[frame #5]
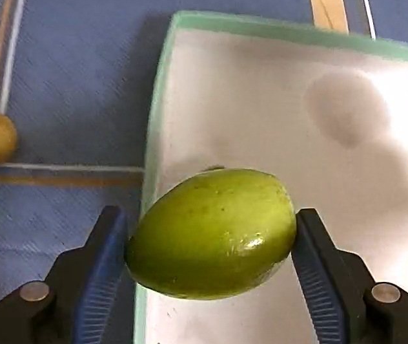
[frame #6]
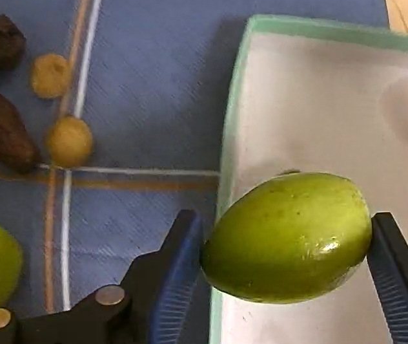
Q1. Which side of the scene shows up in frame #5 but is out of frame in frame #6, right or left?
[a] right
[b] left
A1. a

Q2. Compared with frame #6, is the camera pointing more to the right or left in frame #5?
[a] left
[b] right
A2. b

